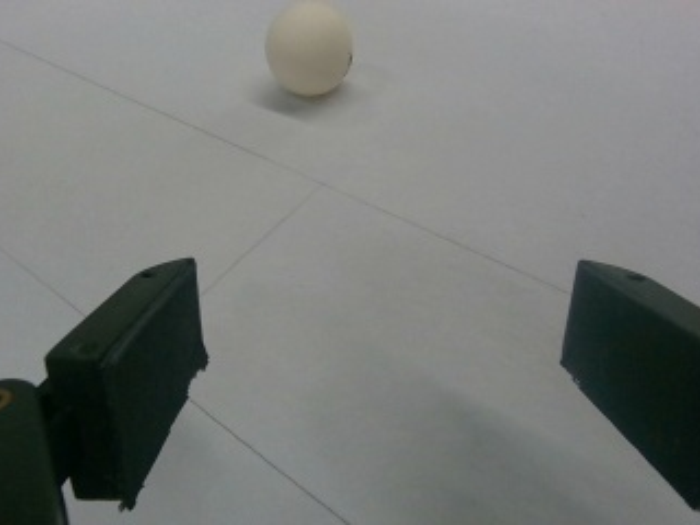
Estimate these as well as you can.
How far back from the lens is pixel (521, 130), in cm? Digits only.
20.8
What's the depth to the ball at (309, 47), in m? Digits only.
0.201
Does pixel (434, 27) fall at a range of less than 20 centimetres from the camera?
No
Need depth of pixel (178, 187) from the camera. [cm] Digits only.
18.8
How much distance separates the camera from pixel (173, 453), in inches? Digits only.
4.7
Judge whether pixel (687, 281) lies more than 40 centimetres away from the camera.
No
